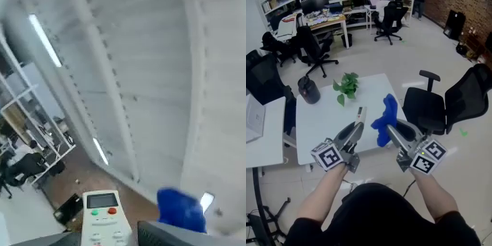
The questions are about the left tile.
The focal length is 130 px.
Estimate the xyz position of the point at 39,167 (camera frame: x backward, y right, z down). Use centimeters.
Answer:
(-200.8, -146.9, 73.3)

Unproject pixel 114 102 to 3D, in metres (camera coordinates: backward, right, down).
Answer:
(-2.677, -0.153, -0.404)

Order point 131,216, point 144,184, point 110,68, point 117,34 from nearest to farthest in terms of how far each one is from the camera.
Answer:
point 117,34 < point 110,68 < point 131,216 < point 144,184

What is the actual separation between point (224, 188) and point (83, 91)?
12.626 feet

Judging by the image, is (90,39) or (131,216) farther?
(131,216)

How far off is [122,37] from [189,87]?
46.81 inches

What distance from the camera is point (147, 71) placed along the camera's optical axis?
2.07 m

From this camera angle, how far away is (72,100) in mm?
3811

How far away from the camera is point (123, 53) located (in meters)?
2.13

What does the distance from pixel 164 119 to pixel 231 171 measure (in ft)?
4.74

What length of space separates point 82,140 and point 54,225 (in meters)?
2.89

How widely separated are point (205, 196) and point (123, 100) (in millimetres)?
2365

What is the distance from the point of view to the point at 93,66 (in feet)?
8.88

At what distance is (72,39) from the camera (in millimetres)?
2542

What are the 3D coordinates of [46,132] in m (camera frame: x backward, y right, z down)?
(-3.179, -1.981, 0.160)

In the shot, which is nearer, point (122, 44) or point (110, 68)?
point (122, 44)

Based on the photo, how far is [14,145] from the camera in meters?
2.27

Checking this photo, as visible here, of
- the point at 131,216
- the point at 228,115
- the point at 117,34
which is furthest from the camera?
the point at 131,216

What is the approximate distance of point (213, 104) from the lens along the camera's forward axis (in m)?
1.68

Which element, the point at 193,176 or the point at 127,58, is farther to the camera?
the point at 193,176

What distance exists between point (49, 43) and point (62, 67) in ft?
3.02

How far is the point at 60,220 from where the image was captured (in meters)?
3.13

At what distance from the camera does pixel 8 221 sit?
1.21 meters
